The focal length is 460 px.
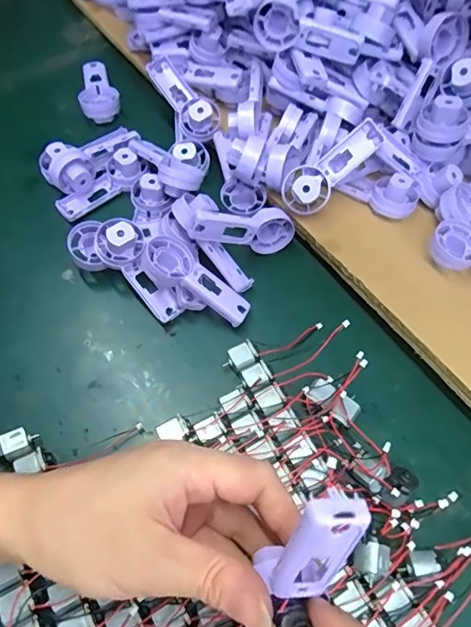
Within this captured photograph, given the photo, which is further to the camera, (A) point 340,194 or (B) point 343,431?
(A) point 340,194

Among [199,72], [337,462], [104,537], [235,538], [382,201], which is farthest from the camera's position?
[199,72]

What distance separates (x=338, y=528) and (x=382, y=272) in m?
0.246

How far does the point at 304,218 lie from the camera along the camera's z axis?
399mm

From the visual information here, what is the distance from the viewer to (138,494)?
0.666 ft

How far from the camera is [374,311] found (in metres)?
0.365

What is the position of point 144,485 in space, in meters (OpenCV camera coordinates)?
(-0.040, 0.076, 0.205)

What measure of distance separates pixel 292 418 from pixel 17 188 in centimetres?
33.9

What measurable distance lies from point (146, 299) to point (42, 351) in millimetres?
91

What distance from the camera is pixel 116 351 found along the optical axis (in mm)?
364

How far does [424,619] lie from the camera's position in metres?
0.265

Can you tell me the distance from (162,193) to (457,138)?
0.256m

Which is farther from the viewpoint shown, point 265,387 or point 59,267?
point 59,267

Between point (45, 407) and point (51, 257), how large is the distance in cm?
13.7

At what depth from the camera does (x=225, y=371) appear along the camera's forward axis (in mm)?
359

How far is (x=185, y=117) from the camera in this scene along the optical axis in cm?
44.7

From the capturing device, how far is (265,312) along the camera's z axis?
0.386 m

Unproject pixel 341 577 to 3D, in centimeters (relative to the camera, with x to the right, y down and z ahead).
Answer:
(6.3, 15.7, 27.6)

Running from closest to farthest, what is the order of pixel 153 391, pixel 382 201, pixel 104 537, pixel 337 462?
pixel 104 537 → pixel 337 462 → pixel 153 391 → pixel 382 201

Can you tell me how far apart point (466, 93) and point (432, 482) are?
0.309m

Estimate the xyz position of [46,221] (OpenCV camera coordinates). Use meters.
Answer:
(-0.173, -0.084, 0.426)

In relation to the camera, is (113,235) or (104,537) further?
(113,235)

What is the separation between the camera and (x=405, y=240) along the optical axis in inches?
15.36
